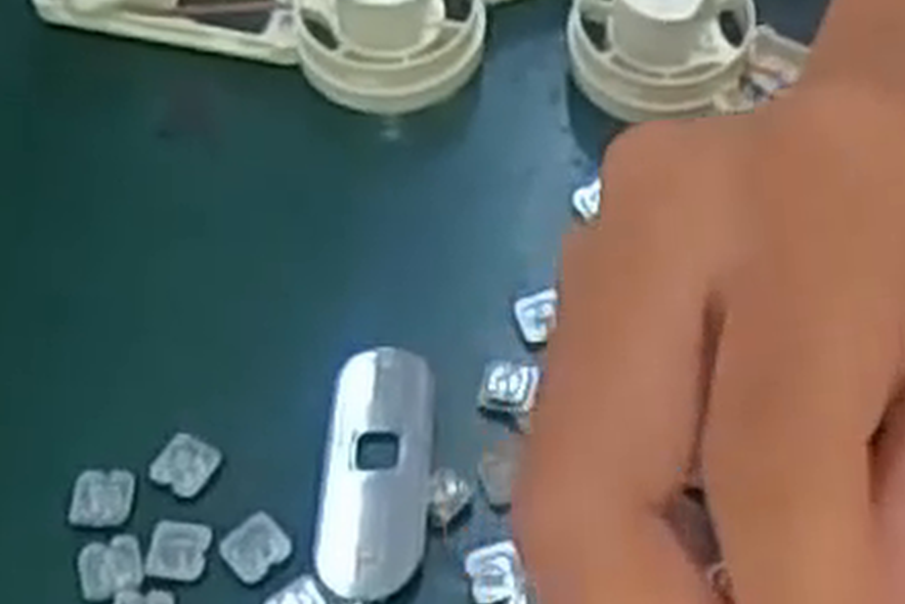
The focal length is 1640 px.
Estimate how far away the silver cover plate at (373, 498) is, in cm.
29.7
